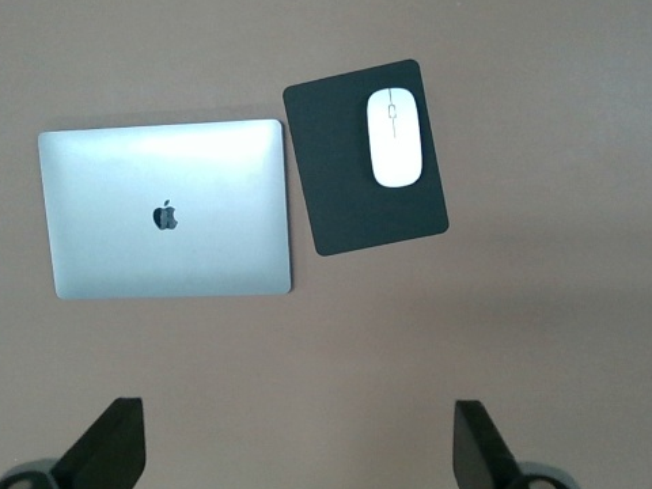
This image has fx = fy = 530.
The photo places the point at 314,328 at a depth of 67 cm.
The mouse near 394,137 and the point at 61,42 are 42 cm apart.
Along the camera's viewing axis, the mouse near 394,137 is 60 cm out.
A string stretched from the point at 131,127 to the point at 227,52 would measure 15 cm.
